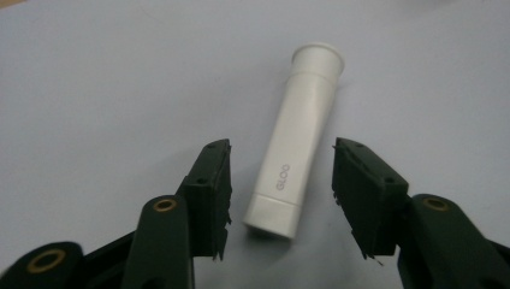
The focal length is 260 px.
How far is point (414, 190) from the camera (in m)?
0.117
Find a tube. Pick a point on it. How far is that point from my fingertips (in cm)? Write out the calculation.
Where the fingertips would meet: at (277, 162), depth ~ 11.4 cm
Tube: at (297, 139), depth ~ 10.9 cm
Forward = object depth - fingertip depth = 10.9 - 11.4 = -0.5 cm
Right of the fingertips ~ 0.8 cm
Down from the fingertips ~ -1.0 cm
Distance = sqrt(forward**2 + right**2 + down**2) = sqrt((-0.5)**2 + 0.8**2 + (-1.0)**2) = 1.4 cm
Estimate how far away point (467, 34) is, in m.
0.160
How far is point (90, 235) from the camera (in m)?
0.116
